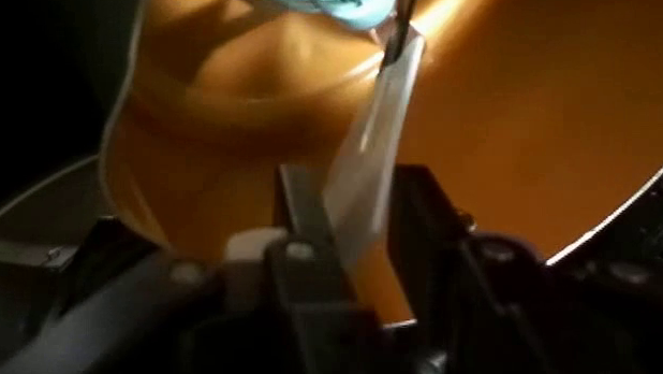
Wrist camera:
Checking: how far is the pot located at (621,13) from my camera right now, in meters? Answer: 0.332
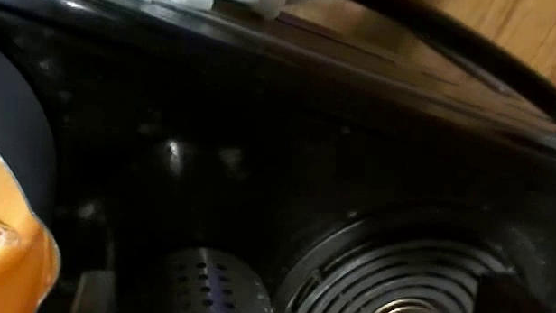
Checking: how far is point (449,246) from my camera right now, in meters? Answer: 0.539
